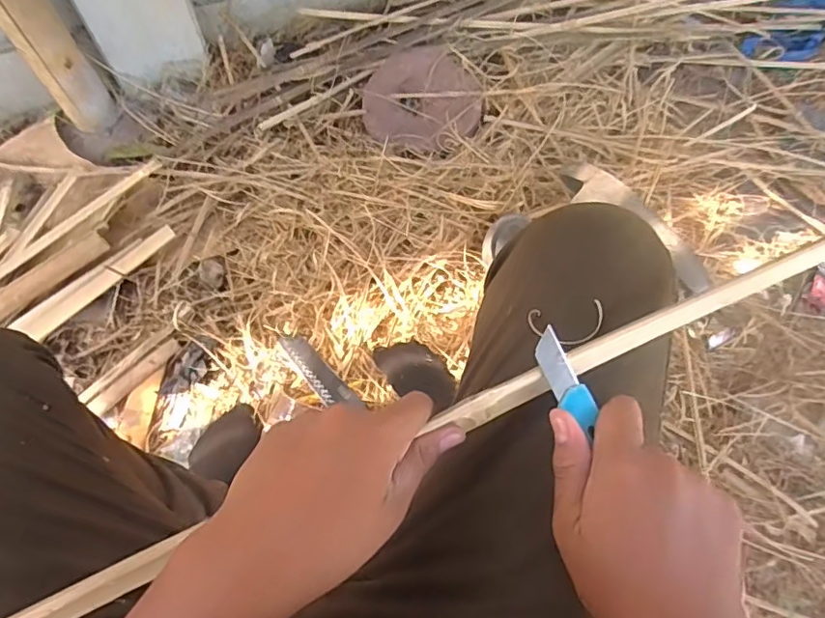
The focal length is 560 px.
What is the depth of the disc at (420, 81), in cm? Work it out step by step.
Edges: (361, 100), (482, 100)
True size ≈ 21.5 cm
Size in pixels = 482 - 361 = 121 px
Distance = focal length * true size / size in pixels = 560 * 21.5 / 121 = 99.5 cm
